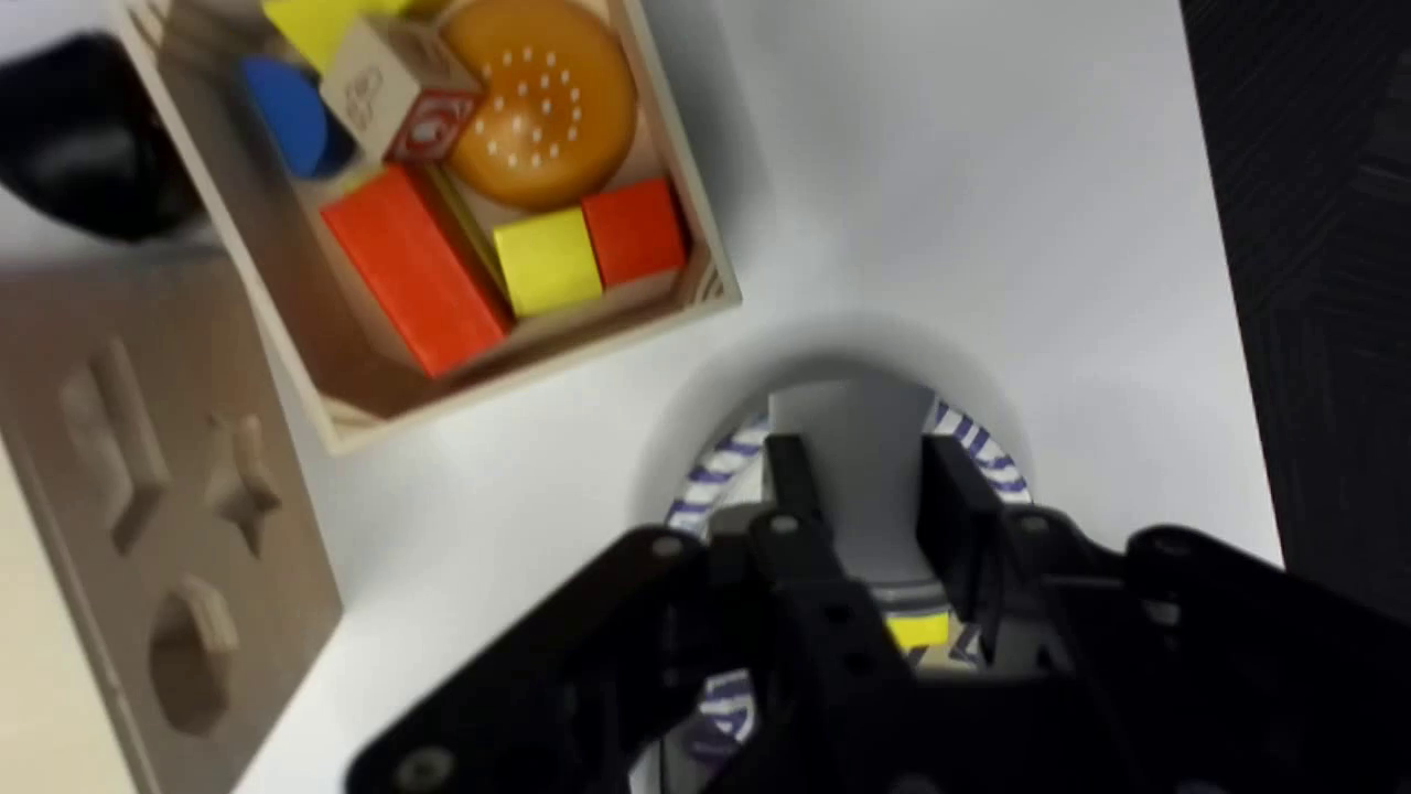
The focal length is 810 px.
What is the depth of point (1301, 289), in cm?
127.3
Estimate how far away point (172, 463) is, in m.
0.22
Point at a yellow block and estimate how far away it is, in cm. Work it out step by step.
Pixel: (546, 249)
Edges: (534, 216), (560, 307)
Size in pixels = √((560 − 534)² + (307 − 216)²) = 95 px
Physical size ≈ 3.0 cm
Depth = focal length × physical size ÷ size in pixels = 810 × 3.0 ÷ 95 = 25.6 cm
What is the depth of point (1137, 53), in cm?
30.4
